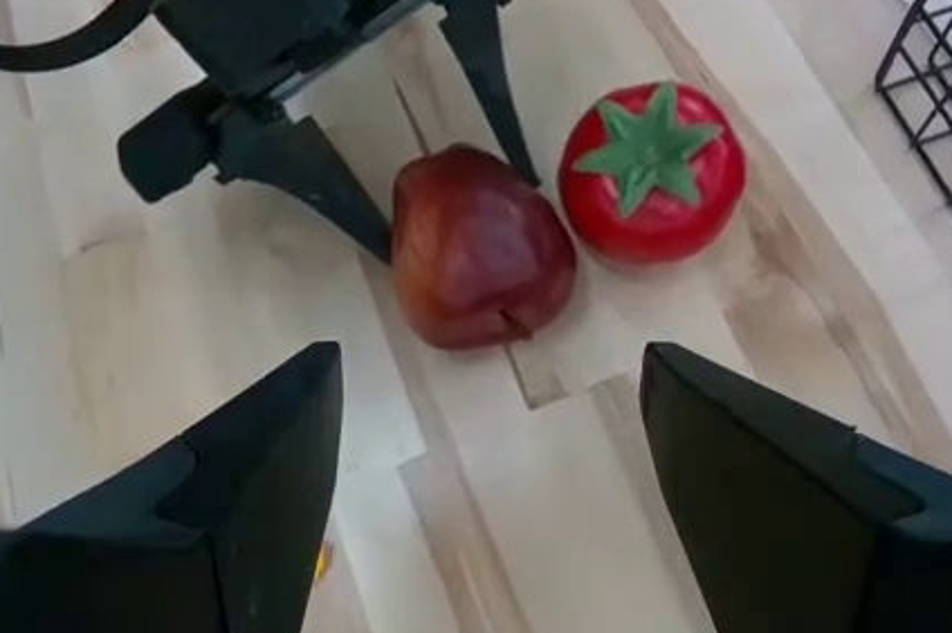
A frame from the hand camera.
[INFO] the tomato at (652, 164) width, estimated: 6.6 cm
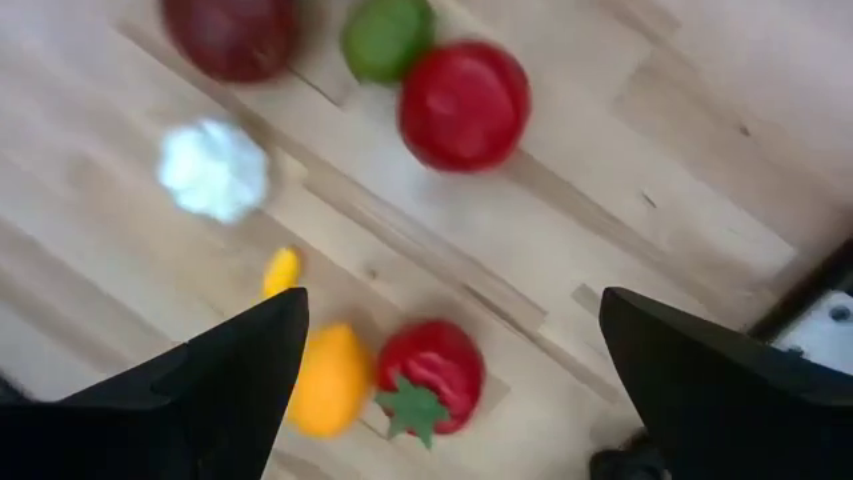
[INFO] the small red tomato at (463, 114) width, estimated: 6.4 cm
